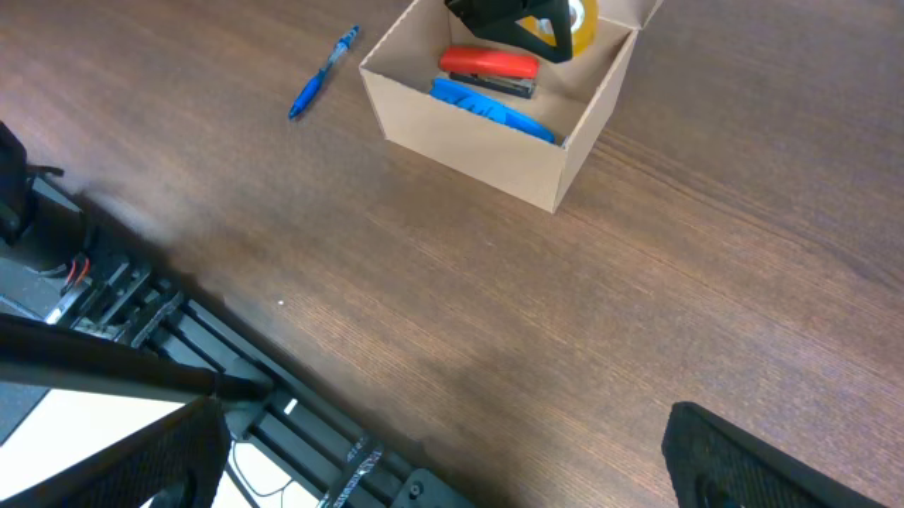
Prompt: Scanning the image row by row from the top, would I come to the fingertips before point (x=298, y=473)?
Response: yes

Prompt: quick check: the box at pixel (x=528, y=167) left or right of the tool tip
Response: right

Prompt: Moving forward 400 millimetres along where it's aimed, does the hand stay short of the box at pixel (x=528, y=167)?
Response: no

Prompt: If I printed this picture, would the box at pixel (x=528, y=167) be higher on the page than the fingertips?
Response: yes

